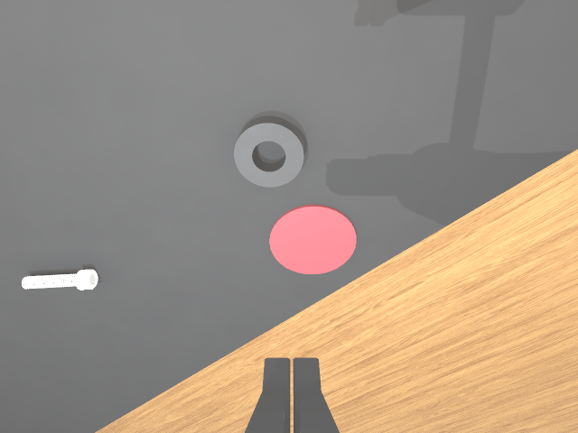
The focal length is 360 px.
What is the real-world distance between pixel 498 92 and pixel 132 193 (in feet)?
1.225

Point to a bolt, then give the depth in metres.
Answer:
[62,280], 0.438 metres

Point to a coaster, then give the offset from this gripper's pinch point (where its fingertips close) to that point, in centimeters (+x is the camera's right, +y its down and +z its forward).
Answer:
(312, 239), offset (2.7, -2.5, 28.9)

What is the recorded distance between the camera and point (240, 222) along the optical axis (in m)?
0.406

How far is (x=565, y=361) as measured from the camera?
1571 mm

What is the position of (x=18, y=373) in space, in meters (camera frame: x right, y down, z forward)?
(-0.442, 0.257, 0.584)

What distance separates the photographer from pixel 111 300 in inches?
19.00

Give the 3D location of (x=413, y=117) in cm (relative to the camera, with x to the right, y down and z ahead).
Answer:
(11.6, -9.3, 33.5)

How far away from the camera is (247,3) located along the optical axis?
28.4cm

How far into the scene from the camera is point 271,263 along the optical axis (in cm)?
44.1

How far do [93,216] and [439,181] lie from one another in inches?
14.96

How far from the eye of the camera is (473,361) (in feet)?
5.184

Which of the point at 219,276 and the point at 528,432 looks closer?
the point at 219,276

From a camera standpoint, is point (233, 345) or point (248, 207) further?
point (233, 345)

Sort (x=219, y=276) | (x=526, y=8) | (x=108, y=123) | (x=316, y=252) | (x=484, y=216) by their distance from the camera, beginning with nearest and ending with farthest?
1. (x=526, y=8)
2. (x=108, y=123)
3. (x=316, y=252)
4. (x=219, y=276)
5. (x=484, y=216)

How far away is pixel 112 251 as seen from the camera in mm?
433

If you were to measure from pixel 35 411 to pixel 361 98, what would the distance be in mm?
776

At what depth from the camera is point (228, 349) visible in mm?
540

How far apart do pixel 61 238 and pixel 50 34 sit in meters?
0.227
